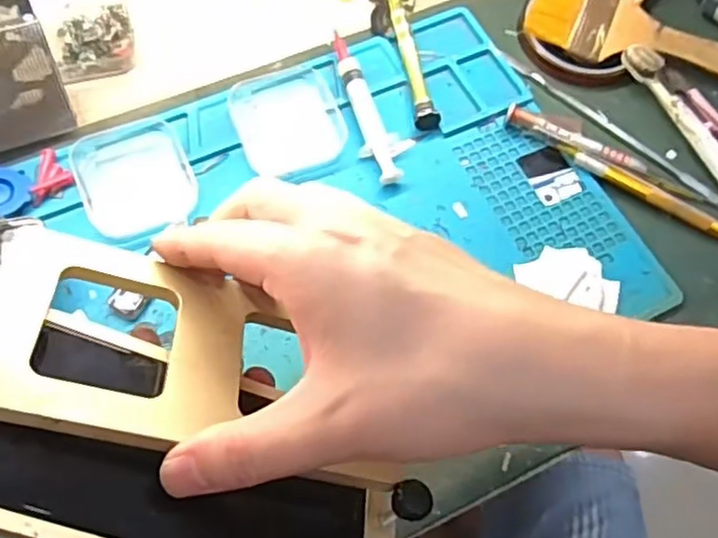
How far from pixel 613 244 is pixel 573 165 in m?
0.057

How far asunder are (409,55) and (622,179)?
0.156 metres

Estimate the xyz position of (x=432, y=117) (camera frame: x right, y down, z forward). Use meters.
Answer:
(0.045, -0.094, 0.429)

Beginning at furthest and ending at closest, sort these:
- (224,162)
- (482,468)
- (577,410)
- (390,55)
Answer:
(390,55), (224,162), (482,468), (577,410)

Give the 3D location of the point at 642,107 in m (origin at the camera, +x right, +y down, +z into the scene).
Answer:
(0.188, -0.106, 0.466)

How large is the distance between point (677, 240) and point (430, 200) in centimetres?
15.2

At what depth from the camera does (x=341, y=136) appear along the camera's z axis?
0.421 m

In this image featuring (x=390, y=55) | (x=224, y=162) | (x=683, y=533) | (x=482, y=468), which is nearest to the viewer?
(x=482, y=468)

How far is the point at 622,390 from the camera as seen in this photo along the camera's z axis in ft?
0.621

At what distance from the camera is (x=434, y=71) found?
46.0 centimetres

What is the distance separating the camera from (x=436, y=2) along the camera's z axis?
1.606 feet

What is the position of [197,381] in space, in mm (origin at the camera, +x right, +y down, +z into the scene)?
(-57, 40, 233)

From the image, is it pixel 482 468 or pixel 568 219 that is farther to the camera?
pixel 568 219

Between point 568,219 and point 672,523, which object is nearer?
point 568,219

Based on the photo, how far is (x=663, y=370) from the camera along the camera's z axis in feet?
0.623

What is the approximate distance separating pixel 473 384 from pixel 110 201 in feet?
0.887

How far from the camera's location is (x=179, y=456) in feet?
0.685

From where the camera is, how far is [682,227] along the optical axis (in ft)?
1.396

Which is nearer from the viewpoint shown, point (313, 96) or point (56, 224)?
point (56, 224)

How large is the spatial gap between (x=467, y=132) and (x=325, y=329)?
0.276 meters

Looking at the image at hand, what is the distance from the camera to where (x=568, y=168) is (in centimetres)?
43.7

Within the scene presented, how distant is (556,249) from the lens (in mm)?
407

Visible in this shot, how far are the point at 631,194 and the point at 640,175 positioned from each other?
0.014 meters
